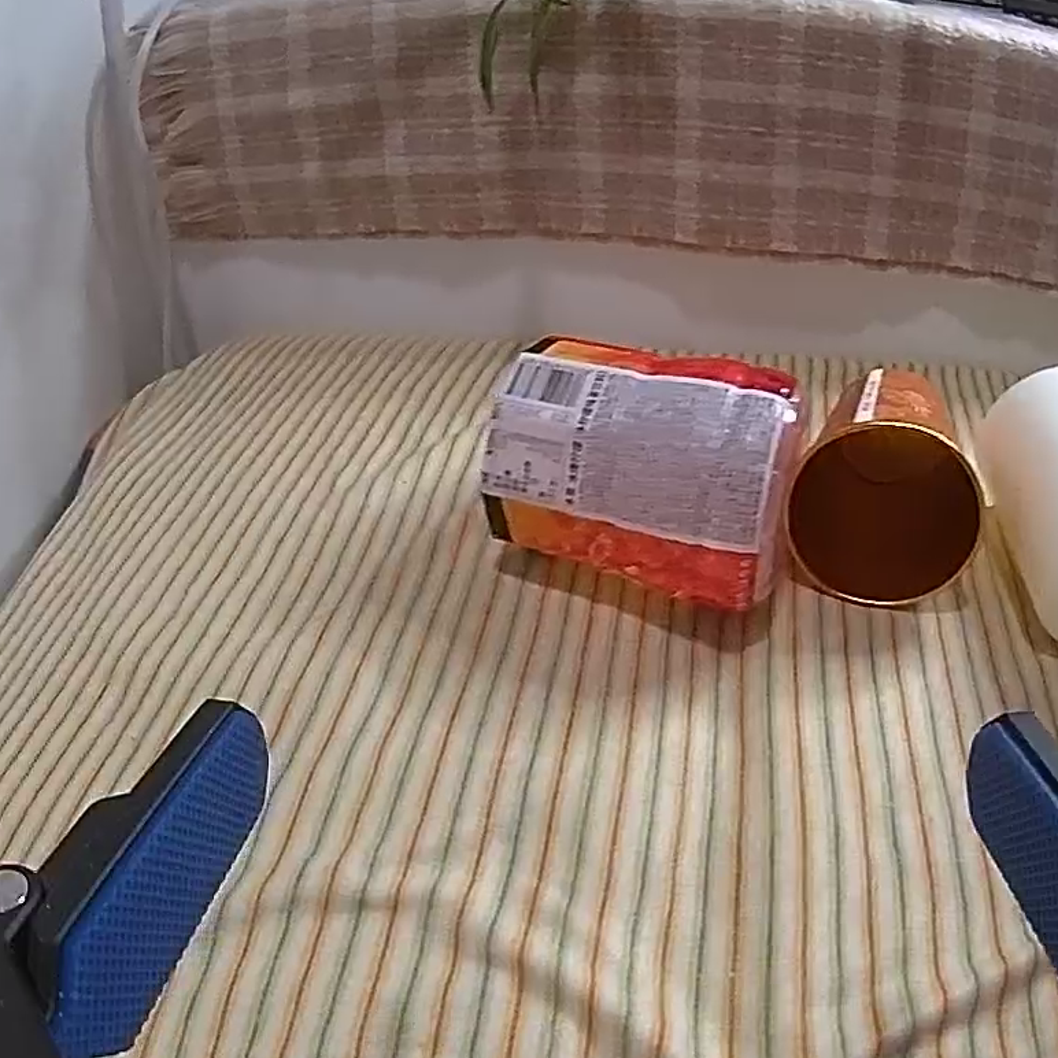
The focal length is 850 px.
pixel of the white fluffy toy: Not in this picture
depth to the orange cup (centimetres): 33.4
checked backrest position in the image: (x=744, y=129)
